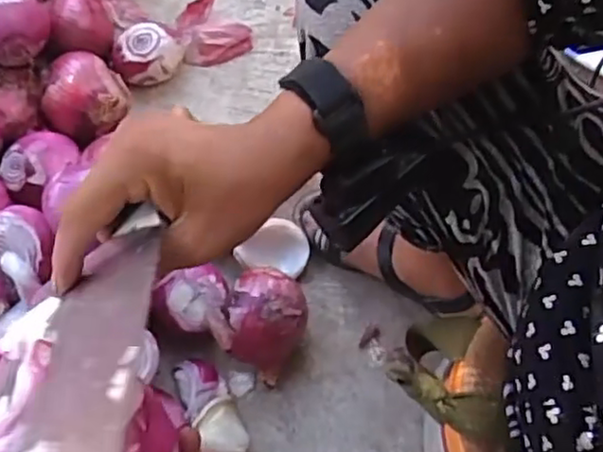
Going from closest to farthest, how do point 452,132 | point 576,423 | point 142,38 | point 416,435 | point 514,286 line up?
point 576,423
point 452,132
point 514,286
point 416,435
point 142,38

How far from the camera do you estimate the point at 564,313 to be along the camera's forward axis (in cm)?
38.1

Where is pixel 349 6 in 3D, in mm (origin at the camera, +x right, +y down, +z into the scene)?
(29, -131, 402)

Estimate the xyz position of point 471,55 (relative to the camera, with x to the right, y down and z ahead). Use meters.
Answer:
(0.091, -0.092, 0.362)

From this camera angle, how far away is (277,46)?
2.832ft

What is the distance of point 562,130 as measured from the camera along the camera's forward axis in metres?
0.426

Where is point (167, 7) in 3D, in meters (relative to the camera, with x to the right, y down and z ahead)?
(-0.178, -0.291, 0.896)

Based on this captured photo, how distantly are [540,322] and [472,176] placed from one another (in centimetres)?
10.2

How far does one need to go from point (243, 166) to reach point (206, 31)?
57.9 centimetres

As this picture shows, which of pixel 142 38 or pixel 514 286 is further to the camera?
pixel 142 38

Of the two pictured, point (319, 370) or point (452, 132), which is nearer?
point (452, 132)

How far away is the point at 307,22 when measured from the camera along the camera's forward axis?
0.424 m

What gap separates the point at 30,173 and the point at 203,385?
286 mm

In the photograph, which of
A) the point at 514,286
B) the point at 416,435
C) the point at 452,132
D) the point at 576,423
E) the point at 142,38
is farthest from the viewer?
the point at 142,38

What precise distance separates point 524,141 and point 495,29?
9.1 cm

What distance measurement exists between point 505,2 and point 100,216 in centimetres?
22.9

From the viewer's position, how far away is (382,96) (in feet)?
1.165

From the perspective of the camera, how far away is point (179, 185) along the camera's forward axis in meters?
0.312

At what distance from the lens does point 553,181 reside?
42.7 centimetres

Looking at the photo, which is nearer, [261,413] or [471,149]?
[471,149]

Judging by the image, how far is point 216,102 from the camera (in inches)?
32.97

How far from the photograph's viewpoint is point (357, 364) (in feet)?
2.387

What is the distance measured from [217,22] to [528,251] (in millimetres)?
568
